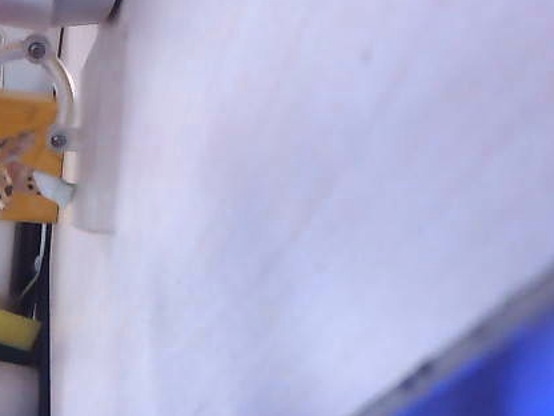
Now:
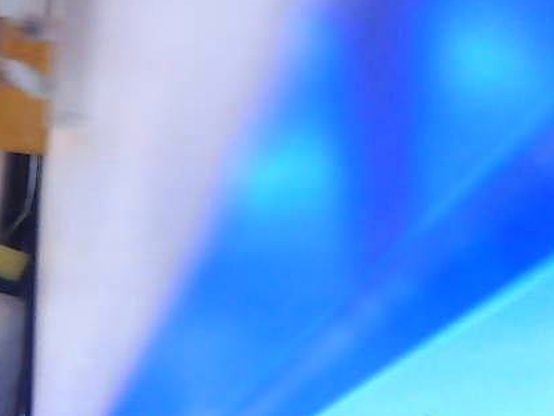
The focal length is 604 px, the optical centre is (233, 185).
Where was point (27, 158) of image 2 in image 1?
[36, 223]
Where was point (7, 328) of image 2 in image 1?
[21, 402]
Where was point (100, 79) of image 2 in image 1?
[128, 204]
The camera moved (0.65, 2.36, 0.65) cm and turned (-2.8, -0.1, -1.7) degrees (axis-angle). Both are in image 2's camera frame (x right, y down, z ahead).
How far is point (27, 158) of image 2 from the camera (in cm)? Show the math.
Match in image 1: (36, 223)
Lens distortion: small
With the camera's turn undone = (36, 223) rotated by (2.8, 0.1, 1.7) degrees = (37, 188)
Shift in y = 188 - 158 = 30 px
Pixels from centre = 188 - 185 = 3 px
Depth = (focal length * move down - pixels from centre * move ahead) / shift = (604 * 2.36 - 3 * 0.65) / 30 = (1425.44 - 1.95) / 30 = 1423.49 / 30 = 47.4 cm
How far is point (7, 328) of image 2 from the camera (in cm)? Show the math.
Match in image 1: (21, 402)
Lens distortion: small
With the camera's turn undone = (21, 402) rotated by (2.8, 0.1, 1.7) degrees = (20, 363)
Shift in y = 363 - 328 = 35 px
Pixels from centre = 363 - 185 = 178 px
Depth = (focal length * move down - pixels from centre * move ahead) / shift = (604 * 2.36 - 178 * 0.65) / 35 = (1425.44 - 115.7) / 35 = 1309.74 / 35 = 37.4 cm
